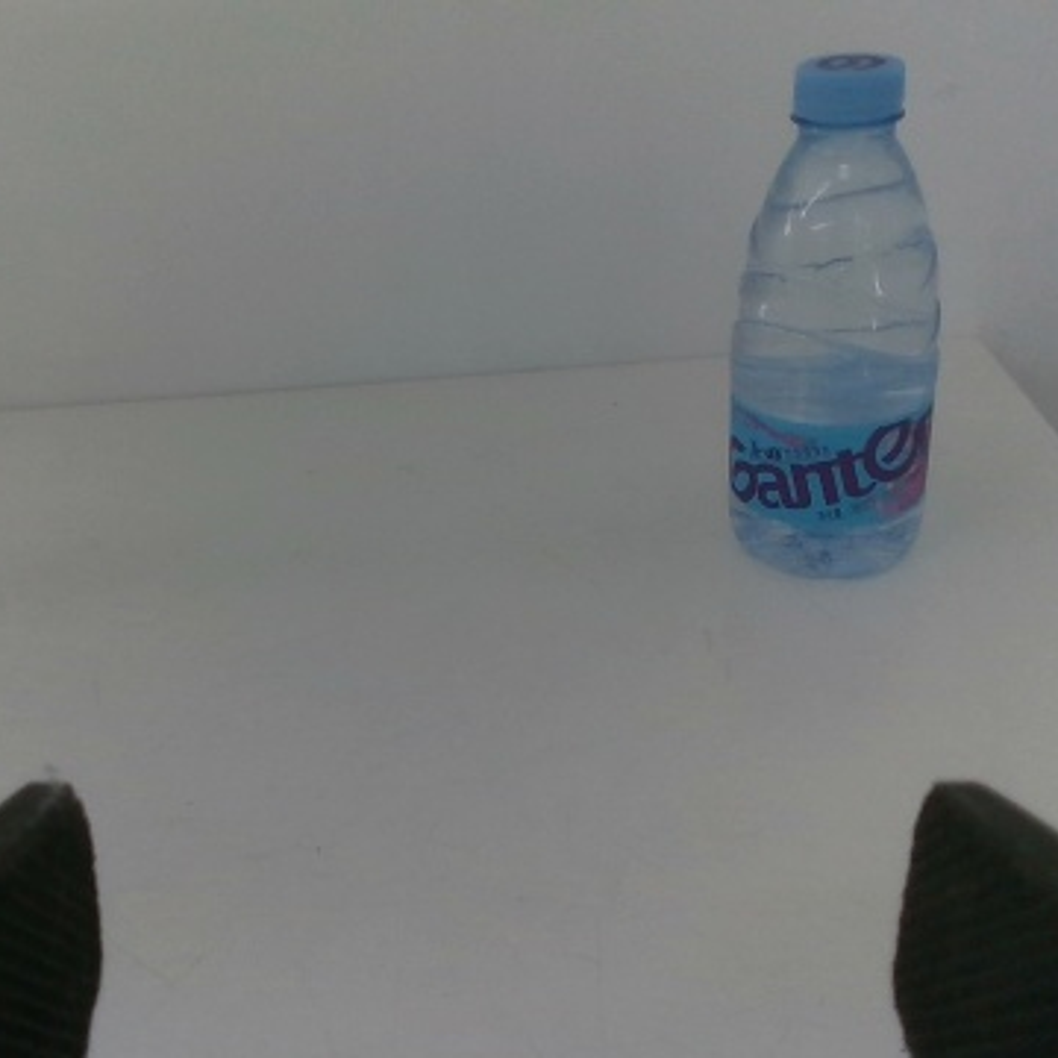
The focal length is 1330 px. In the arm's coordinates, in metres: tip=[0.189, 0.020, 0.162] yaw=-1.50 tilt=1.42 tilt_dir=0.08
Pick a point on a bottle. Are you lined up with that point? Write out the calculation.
Bottle: pixel (836, 321)
Going straight down, the gripper lands: below the image
Error right in the image: about 0.113 m
Error up in the image: about 0.298 m
Image right, in the arm's axes = (cos(yaw), sin(yaw)) = (cos(-1.50), sin(-1.50)) = (0.071, -0.997)
Image up, in the arm's axes = (-sin(yaw), cos(yaw)) = (0.997, 0.071)
Move = error right * image right + error up * image up = 0.113 * (0.071, -0.997) + 0.298 * (0.997, 0.071) = (0.305, -0.092) m
New position = tip + move = (0.189, 0.020) + (0.305, -0.092) = (0.494, -0.072) m
Distance to move = sqrt(0.305^2 + (-0.092)^2) = 0.319 m
Lined up (within 0.02 m)? 0.319 >= 0.02, so no
